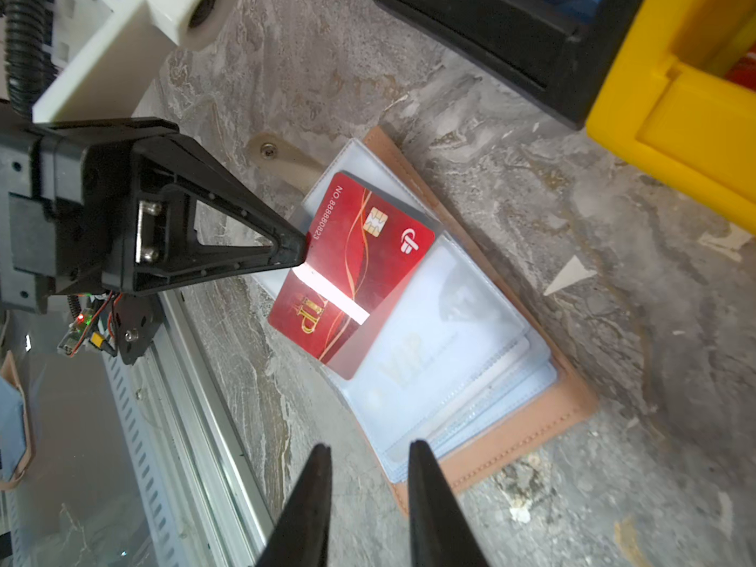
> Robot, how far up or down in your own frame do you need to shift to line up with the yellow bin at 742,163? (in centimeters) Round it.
Approximately 7 centimetres up.
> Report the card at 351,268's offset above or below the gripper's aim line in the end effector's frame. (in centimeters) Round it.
That's 1 centimetre up, gripper frame.
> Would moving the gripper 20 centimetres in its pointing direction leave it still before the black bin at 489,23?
no
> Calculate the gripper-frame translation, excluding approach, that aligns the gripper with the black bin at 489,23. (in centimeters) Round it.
Just 4 centimetres to the right and 10 centimetres up.
